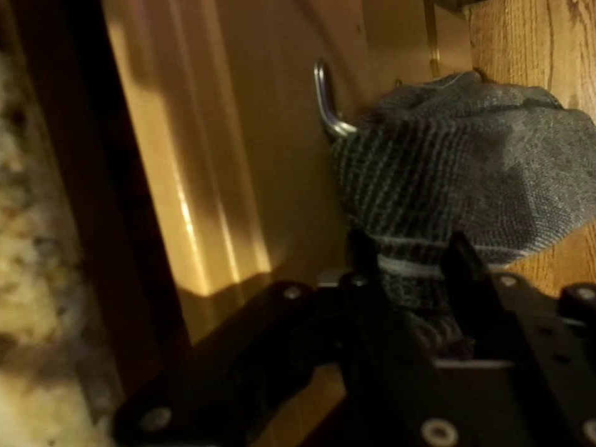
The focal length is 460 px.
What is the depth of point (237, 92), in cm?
11.8
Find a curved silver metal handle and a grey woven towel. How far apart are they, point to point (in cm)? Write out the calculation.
Curved silver metal handle: at (338, 129), depth ≈ 16.0 cm
Grey woven towel: at (469, 157), depth ≈ 16.3 cm
Gap across the image ≈ 4.7 cm
Depth gap = 16.3 − 16.0 = 0.3 cm
Distance = √(gap across the image² + depth gap²) = √(4.7² + 0.3²) = 4.7 cm
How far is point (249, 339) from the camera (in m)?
0.10
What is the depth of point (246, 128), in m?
0.12
